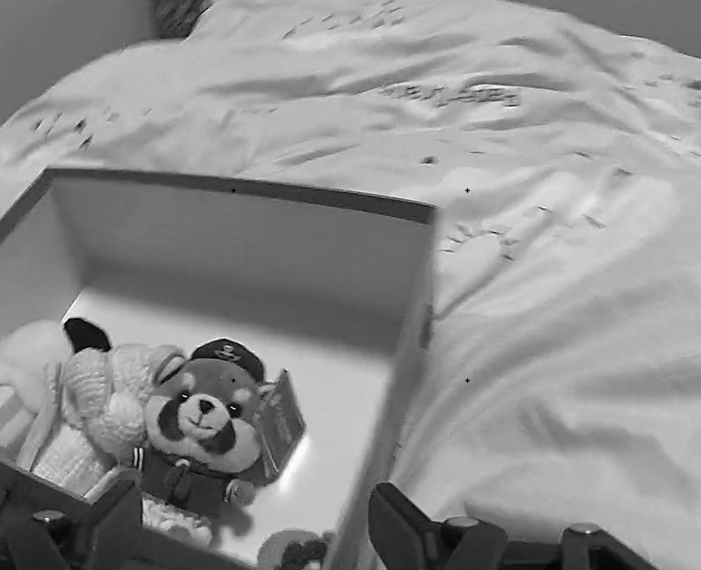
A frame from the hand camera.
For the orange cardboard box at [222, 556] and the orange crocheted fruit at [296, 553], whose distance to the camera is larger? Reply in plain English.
The orange crocheted fruit sits farther back.
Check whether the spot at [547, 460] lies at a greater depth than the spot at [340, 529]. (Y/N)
Y
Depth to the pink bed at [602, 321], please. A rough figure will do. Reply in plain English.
I'd say 29 cm.
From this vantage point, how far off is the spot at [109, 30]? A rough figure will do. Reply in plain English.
The spot at [109, 30] sits about 169 cm away.
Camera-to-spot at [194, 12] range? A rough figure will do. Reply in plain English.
Maybe 183 cm.
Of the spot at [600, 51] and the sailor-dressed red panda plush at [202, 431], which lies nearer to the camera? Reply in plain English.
I'd say the sailor-dressed red panda plush at [202, 431].
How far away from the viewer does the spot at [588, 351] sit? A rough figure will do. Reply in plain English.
About 28 cm from the camera.
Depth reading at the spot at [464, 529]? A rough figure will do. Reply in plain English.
The spot at [464, 529] sits about 10 cm away.
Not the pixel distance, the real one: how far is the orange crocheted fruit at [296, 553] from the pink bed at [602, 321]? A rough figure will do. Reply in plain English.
They're about 21 cm apart.
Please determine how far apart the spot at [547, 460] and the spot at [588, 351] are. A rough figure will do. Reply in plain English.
My estimate is 7 cm.
